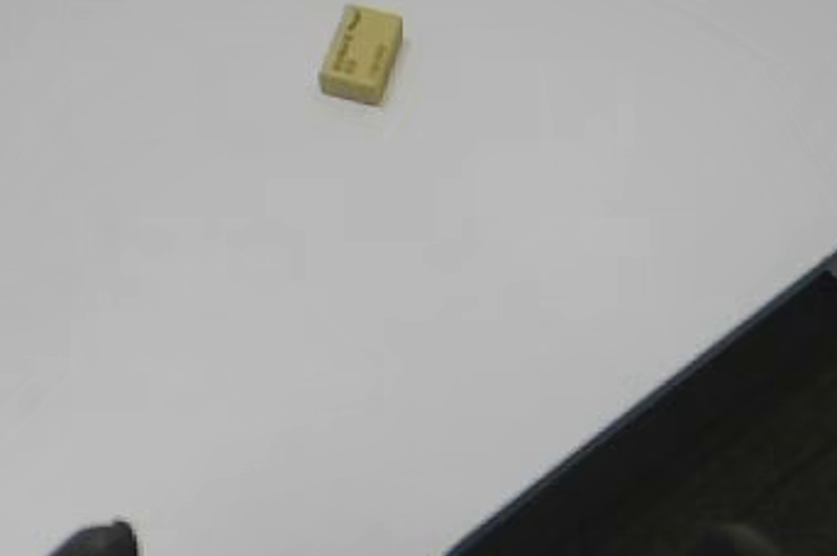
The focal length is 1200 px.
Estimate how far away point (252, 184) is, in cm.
38.8
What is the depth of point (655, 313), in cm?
36.8
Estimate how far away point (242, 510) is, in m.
0.335
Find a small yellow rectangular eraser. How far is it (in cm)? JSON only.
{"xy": [369, 35], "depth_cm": 40.5}
